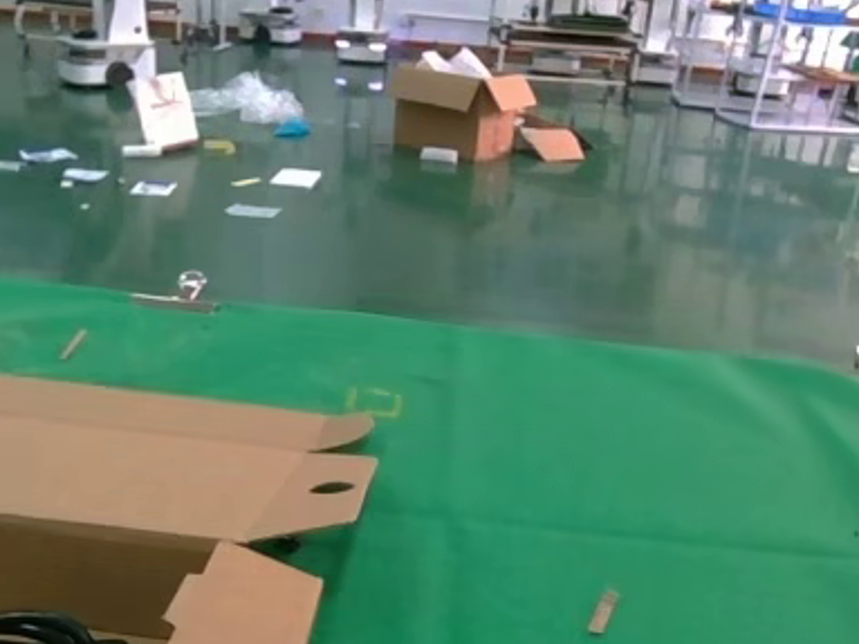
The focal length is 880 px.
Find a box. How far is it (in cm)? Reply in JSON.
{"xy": [454, 111], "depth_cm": 418.4}
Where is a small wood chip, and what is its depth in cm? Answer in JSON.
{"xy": [608, 602], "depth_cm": 45.7}
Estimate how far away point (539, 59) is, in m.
5.944
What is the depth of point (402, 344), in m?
0.723
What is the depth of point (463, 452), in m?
0.579
